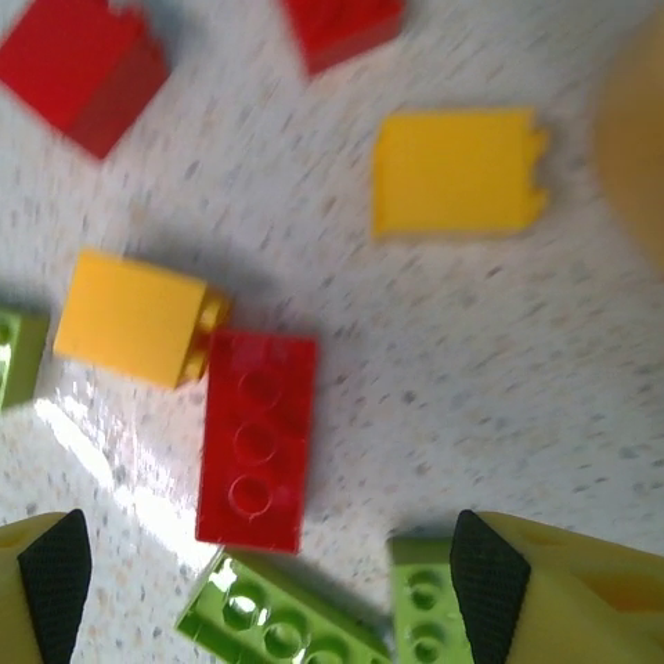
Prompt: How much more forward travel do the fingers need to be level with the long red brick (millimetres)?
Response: Approx. 63 mm.

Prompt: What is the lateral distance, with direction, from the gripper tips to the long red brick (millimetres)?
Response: From here, 3 mm left.

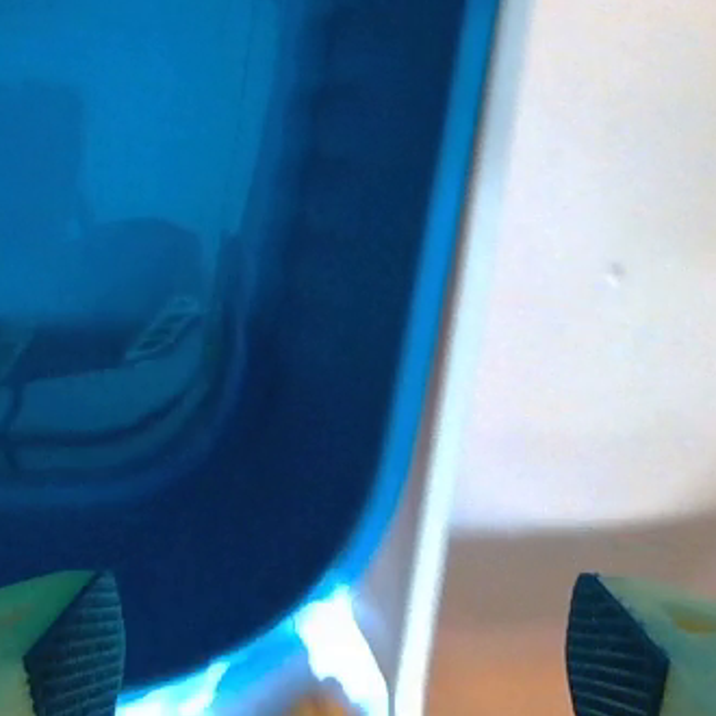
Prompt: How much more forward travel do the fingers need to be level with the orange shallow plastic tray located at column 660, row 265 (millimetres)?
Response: Approx. 150 mm.

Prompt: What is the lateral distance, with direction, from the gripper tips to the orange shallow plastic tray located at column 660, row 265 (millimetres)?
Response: From here, 88 mm right.

